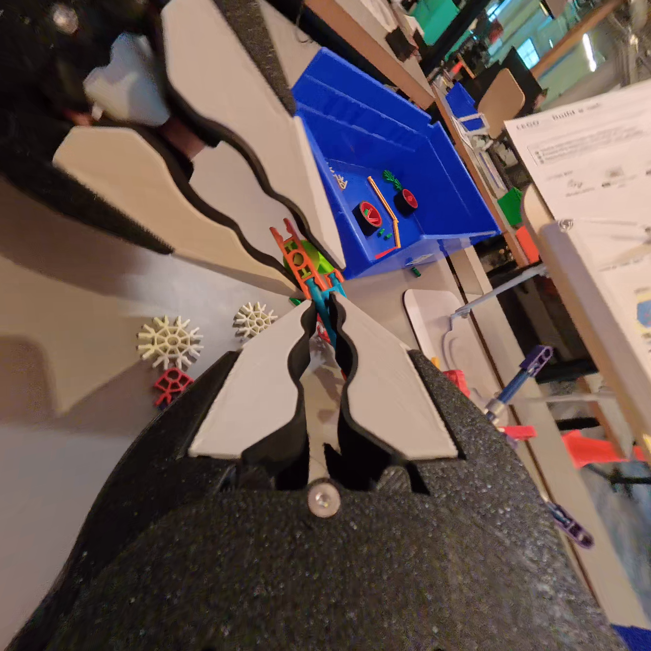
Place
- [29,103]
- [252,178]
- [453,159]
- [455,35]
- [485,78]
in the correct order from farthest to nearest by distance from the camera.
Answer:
[485,78] → [455,35] → [453,159] → [252,178] → [29,103]

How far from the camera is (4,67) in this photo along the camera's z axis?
0.07 meters

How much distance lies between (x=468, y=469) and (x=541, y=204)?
355 mm

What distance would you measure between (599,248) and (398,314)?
20.9 cm

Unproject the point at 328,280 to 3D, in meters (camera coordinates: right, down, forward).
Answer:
(0.001, -0.023, 0.141)

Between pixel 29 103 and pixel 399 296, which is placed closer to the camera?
pixel 29 103

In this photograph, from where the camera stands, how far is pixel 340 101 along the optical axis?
32.0 centimetres

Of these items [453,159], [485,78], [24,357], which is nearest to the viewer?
[24,357]

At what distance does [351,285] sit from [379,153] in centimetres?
26.1

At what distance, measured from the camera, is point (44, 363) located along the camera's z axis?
144mm

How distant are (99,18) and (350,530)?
142mm

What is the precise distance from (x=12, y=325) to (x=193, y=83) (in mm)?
153

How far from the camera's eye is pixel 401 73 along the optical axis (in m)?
0.62

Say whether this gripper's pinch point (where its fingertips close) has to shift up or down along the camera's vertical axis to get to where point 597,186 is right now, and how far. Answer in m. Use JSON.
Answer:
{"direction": "up", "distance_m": 0.134}

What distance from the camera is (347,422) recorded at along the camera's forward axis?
0.07 meters

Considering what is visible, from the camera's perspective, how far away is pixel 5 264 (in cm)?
14.9

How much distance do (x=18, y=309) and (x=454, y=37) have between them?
1186 mm

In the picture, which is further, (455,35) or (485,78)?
(485,78)

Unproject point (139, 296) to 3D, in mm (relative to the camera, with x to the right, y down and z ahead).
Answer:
(-124, -19, 182)

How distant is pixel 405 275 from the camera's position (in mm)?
407

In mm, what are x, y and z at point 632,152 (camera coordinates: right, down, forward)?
(334, -188, 297)

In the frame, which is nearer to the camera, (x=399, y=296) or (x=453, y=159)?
(x=399, y=296)

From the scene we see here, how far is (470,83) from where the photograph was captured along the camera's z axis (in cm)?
215.3

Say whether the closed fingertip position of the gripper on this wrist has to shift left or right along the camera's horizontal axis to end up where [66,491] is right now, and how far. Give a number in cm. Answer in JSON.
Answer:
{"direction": "left", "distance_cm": 12.6}

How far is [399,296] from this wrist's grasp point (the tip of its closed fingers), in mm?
246

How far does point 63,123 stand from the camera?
0.08 meters

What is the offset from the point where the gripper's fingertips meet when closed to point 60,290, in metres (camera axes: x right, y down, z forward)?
(-0.155, -0.006, 0.006)
